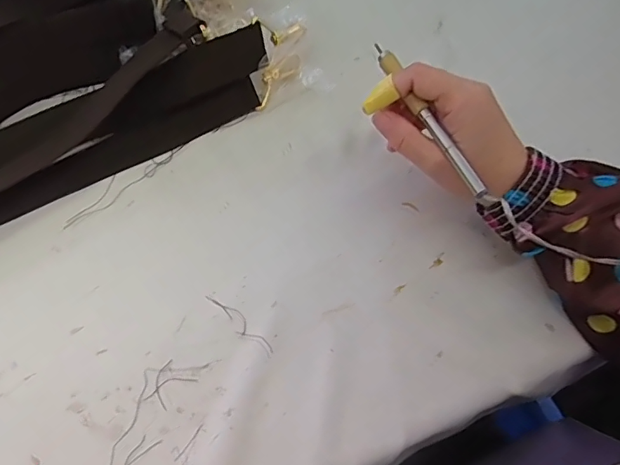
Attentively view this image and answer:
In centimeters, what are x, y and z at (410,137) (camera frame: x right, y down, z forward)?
(6.8, -6.5, 35.6)

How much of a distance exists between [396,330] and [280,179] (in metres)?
0.15

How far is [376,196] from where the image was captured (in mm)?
409

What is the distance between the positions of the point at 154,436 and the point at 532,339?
0.892ft

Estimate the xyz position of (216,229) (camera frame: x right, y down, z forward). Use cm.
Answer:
(-7.5, -0.2, 38.1)

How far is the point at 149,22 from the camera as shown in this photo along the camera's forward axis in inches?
15.79

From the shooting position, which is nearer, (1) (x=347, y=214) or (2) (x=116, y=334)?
(2) (x=116, y=334)

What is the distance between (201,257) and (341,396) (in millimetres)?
145

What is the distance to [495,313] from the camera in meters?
0.37

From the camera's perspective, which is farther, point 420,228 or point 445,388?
point 420,228

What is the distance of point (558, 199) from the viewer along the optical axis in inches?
13.43

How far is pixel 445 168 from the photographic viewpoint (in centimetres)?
34.8

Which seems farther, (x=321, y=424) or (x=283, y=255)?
(x=283, y=255)

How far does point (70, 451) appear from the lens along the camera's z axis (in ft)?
0.96

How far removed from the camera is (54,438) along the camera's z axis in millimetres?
296

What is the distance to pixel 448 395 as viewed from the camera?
1.100ft

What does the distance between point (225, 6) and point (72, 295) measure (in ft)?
1.01

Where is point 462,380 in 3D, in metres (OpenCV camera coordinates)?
(0.103, 0.102, 0.342)

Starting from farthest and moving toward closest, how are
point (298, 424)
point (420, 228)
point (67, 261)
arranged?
point (420, 228), point (67, 261), point (298, 424)

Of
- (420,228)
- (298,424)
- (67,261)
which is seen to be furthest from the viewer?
(420,228)

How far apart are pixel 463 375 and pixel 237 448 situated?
0.16 metres

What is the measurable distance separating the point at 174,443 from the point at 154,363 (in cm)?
5.5

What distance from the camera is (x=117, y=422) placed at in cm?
30.4
